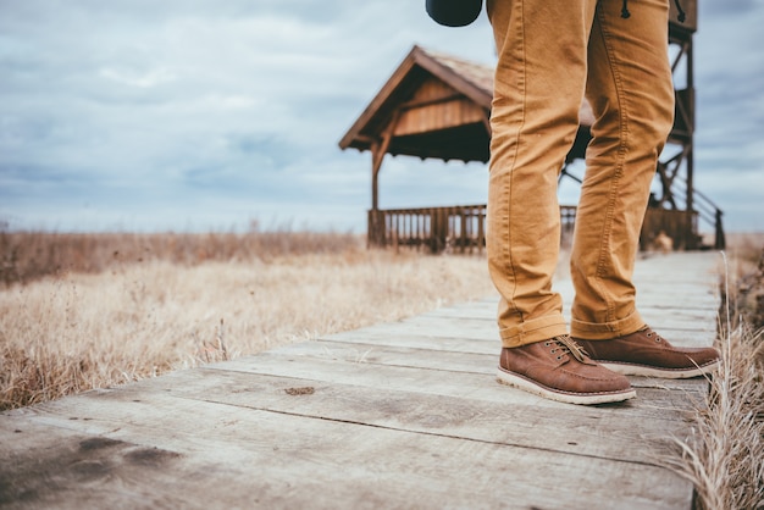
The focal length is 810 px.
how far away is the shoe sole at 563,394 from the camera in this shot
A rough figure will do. approx. 1.4 m
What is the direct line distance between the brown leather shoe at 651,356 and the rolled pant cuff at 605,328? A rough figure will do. approx. 0.1 m
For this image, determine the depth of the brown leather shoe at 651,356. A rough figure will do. approx. 1.6 m
